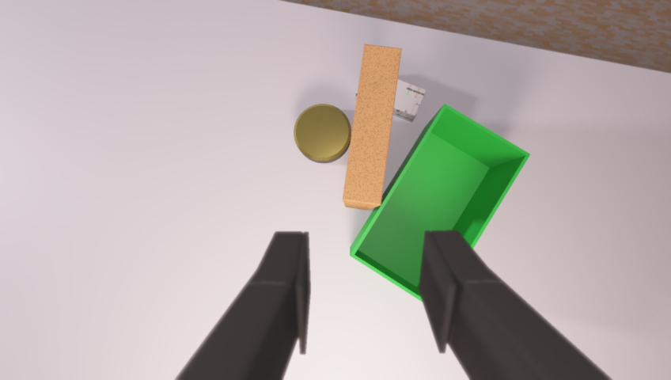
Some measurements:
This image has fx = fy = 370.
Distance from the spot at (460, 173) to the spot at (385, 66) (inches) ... 11.5
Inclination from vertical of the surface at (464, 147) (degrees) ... 1
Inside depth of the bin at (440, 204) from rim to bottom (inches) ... 4.5
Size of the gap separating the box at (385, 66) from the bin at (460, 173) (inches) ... 0.3
